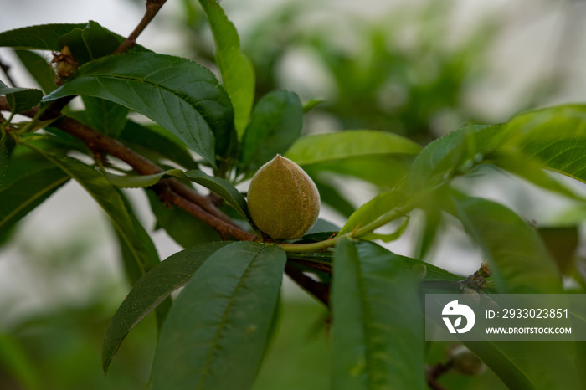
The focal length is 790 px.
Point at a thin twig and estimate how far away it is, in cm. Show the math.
Pixel: (203, 214)
Edges: (154, 187), (253, 240)
Size in pixels = √((253 - 154)² + (240 - 187)²) = 112 px
True size ≈ 4.3 cm
Depth = focal length × true size / size in pixels = 790 × 4.3 / 112 = 30.3 cm
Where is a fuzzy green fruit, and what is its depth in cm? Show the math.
Pixel: (283, 199)
Edges: (273, 159), (293, 238)
Size in pixels = √((293 - 273)² + (238 - 159)²) = 81 px
True size ≈ 2.9 cm
Depth = focal length × true size / size in pixels = 790 × 2.9 / 81 = 28.3 cm
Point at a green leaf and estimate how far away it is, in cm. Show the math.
Pixel: (162, 96)
Edges: (82, 66), (233, 123)
Size in pixels = √((233 - 82)² + (123 - 66)²) = 161 px
True size ≈ 5.9 cm
Depth = focal length × true size / size in pixels = 790 × 5.9 / 161 = 29.0 cm
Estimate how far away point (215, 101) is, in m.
0.299
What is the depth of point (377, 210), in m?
0.256
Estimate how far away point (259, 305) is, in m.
0.231
